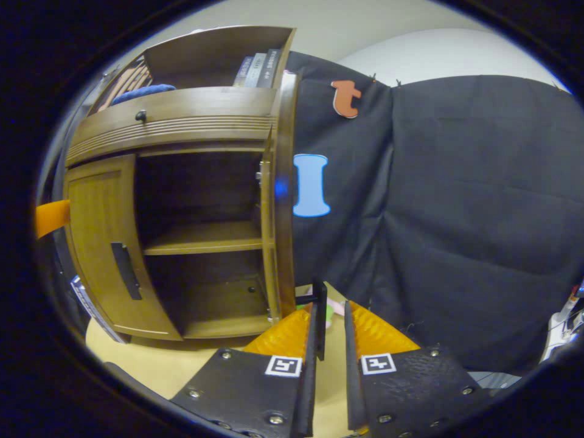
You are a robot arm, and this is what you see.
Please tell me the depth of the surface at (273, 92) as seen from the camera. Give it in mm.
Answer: 321 mm
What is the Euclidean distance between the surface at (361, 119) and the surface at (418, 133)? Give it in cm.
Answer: 30.9 cm
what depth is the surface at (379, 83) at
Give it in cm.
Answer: 82.3 cm
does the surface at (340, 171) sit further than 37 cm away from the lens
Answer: Yes
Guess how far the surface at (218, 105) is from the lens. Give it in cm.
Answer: 28.8 cm
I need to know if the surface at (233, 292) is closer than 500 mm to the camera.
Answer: No
